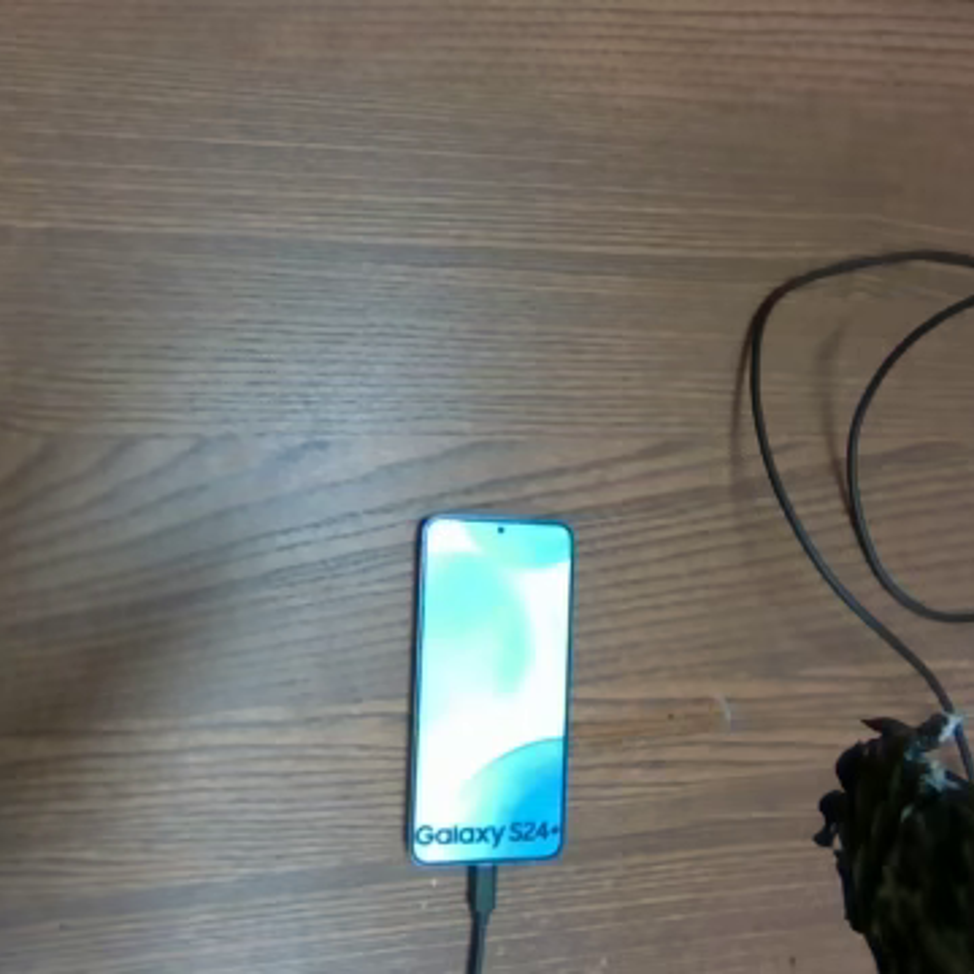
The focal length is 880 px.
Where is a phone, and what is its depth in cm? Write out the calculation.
Position in the image: (491, 558)
Edges: (485, 861), (497, 517)
Size in the image = √((497 - 485)² + (861 - 517)²) = 344 px
Real size ≈ 15.7 cm
Depth = focal length × real size / size in the image = 880 × 15.7 / 344 = 40.2 cm
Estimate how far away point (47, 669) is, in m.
0.37
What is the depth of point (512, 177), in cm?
42.8
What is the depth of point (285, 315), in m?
0.40
